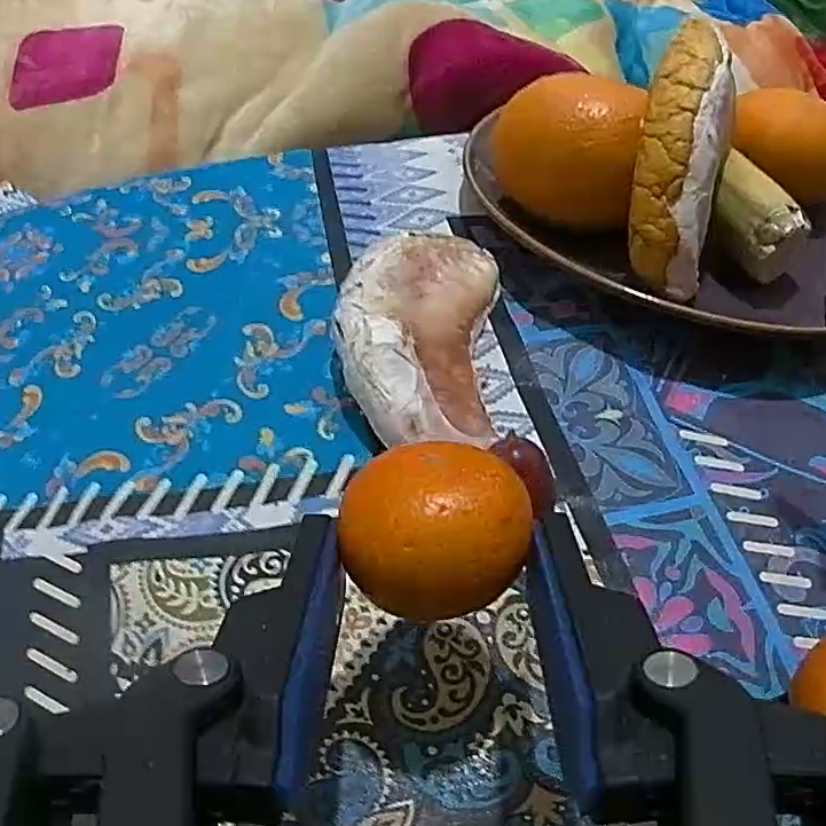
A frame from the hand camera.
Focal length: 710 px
On the screen, to get to the small orange located at 433,531, which vertical direction does the peeled pomelo segment located at 414,298 need to take?
(A) down
(B) up
(A)
Compared with the peeled pomelo segment located at 414,298, is the small orange located at 433,531 farther from the camera or closer to it?
(A) farther
(B) closer
(B)
Is the measured width of the small orange located at 433,531 above 3 inches?
(A) No
(B) Yes
(A)
